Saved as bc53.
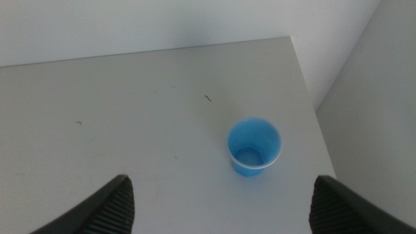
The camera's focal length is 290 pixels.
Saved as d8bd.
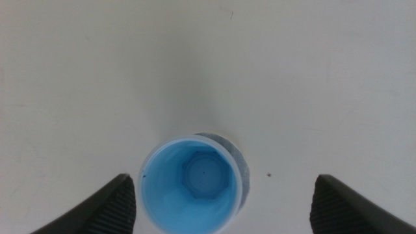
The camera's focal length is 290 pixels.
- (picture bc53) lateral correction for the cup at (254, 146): Right.
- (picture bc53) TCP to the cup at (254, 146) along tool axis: 30 cm.
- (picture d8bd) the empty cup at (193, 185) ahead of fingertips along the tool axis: 14 cm.
